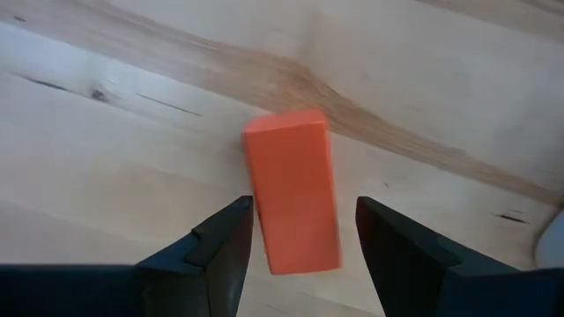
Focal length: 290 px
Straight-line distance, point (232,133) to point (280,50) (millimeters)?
I get 41 mm.

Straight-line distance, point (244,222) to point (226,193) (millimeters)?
I get 52 mm.

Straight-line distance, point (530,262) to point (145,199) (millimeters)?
I get 194 mm.

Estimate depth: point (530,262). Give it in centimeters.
Its depth is about 14.1 cm.

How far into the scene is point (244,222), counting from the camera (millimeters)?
About 87 mm.

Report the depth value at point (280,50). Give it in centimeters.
I'd estimate 11.5 cm.

